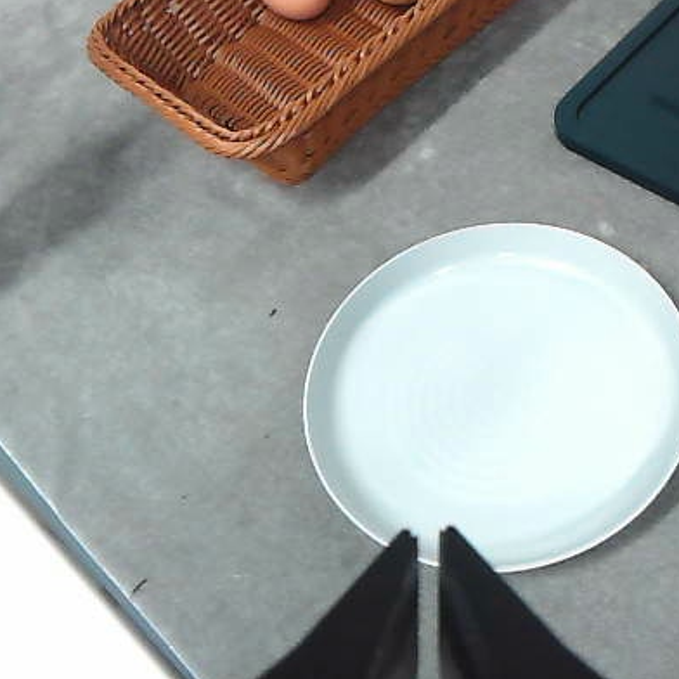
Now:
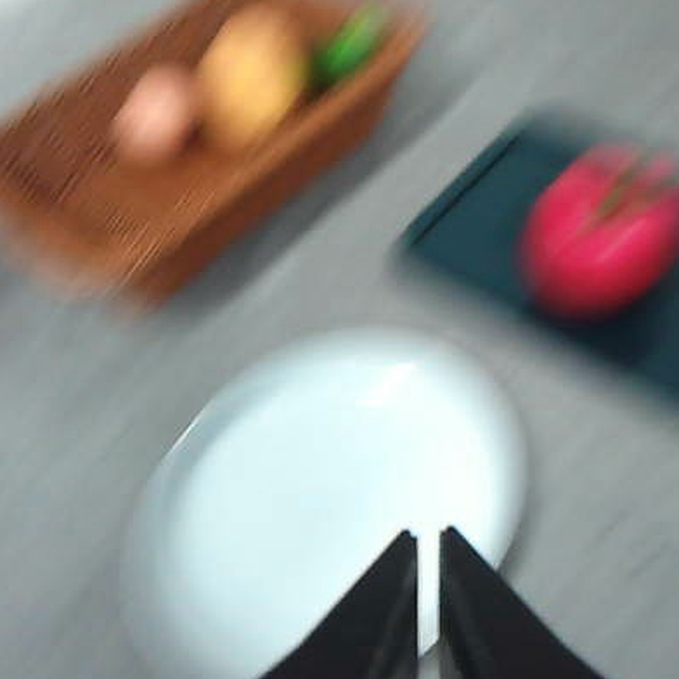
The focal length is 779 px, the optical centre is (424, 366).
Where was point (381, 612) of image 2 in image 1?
on the gripper
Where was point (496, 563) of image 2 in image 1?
[666, 465]
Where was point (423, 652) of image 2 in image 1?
[585, 550]
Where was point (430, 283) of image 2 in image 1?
[595, 157]
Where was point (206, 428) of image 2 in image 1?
[358, 308]
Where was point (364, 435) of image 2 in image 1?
[521, 322]
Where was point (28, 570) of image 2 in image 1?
[188, 439]
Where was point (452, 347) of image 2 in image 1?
[620, 229]
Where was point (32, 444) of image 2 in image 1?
[186, 316]
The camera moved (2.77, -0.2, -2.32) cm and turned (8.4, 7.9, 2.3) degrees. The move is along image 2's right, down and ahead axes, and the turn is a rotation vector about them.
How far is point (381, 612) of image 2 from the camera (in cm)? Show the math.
In image 1: it moves with the camera, so can't triangulate
Depth by eye ≈ 9.4 cm
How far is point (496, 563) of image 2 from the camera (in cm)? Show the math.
In image 1: (666, 465)
Lens distortion: small
With the camera's turn undone = (666, 465) rotated by (-8.4, -7.9, -2.3) degrees = (563, 571)
Parallax in x = 563 - 496 = 67 px
Pixels from centre = 563 - 424 = 139 px
Depth = (focal length × move right - pixels from centre × move ahead) / parallax = (779 × 2.77 - 139 × (-2.32)) / 67 = (2157.83 - (-322.48)) / 67 = 2480.31 / 67 = 37.0 cm
